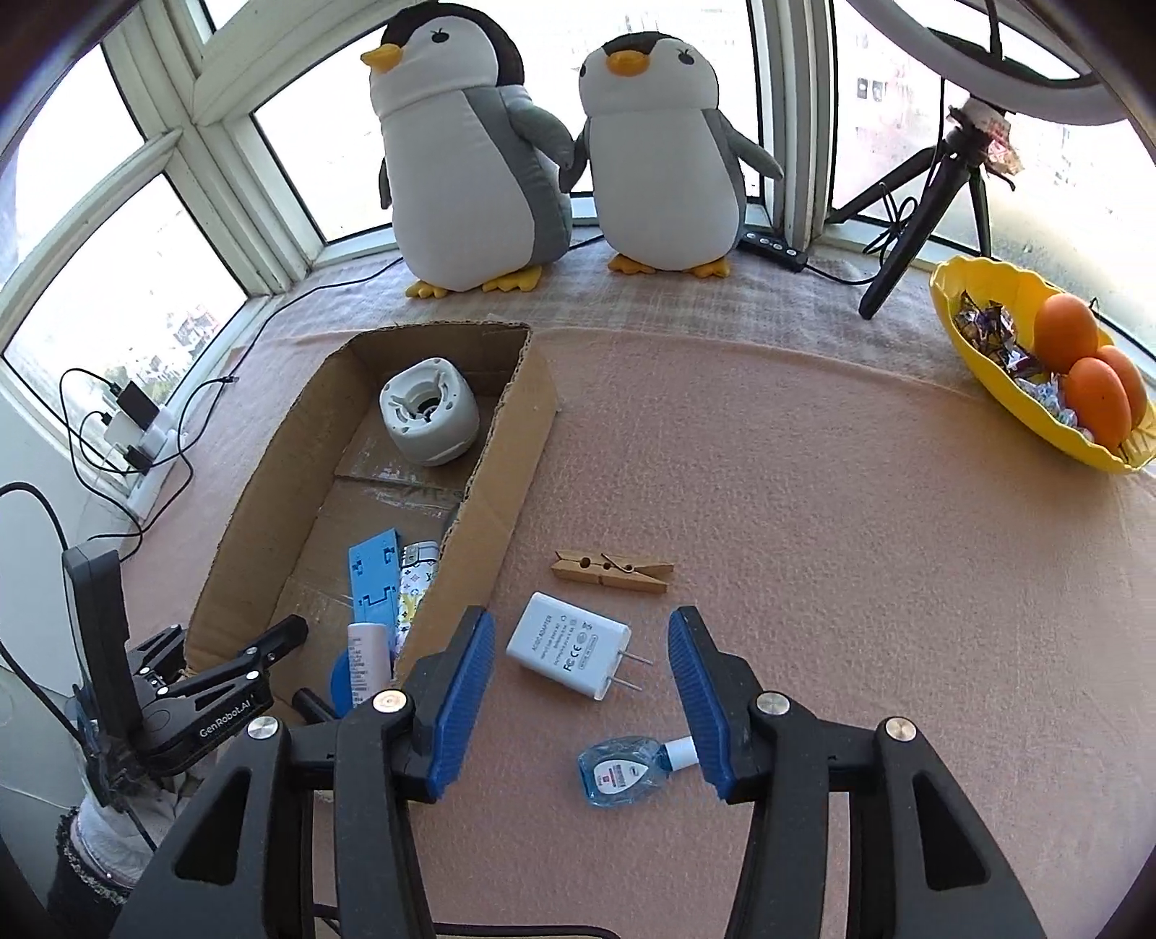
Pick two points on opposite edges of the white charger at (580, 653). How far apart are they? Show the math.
Actual size ~ 3.5 cm
Endpoints: (565, 686), (599, 615)
Size in the image = sqrt((599 - 565)**2 + (686 - 615)**2) = 79 px
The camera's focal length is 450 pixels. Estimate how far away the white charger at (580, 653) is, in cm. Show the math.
Depth = focal length * actual size / size in the image = 450 * 3.5 / 79 = 19.9 cm
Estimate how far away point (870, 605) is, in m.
0.185
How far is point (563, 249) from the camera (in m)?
0.359
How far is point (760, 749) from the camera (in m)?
0.066
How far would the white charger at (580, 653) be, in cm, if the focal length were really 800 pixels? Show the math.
Depth = focal length * actual size / size in the image = 800 * 3.5 / 79 = 35.4 cm
